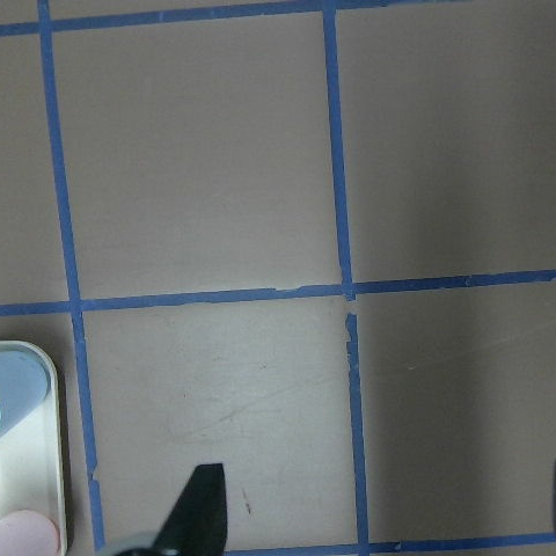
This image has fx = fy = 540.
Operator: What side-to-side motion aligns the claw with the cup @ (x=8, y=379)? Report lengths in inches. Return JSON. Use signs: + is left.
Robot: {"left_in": 10.8}
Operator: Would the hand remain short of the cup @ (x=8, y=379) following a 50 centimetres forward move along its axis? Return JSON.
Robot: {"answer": false}
